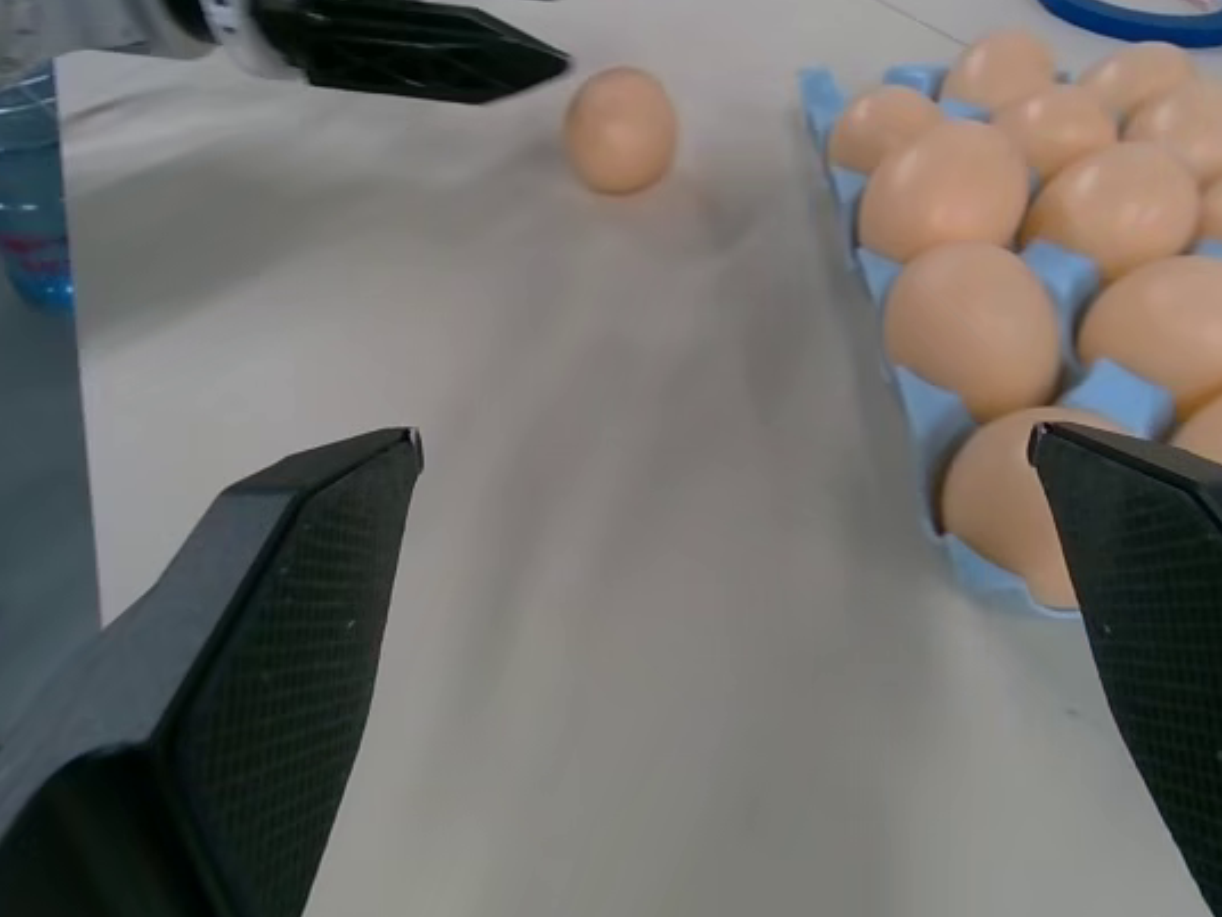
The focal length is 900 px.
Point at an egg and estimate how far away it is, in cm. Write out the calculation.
Position in the image: (623, 126)
Edges: (621, 69), (621, 195)
Apparent size = 195 - 69 = 126 px
Real size ≈ 4.2 cm
Depth = focal length * real size / apparent size = 900 * 4.2 / 126 = 30.0 cm
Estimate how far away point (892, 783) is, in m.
0.166
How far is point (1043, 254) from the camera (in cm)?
24.0
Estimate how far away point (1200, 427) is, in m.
0.187
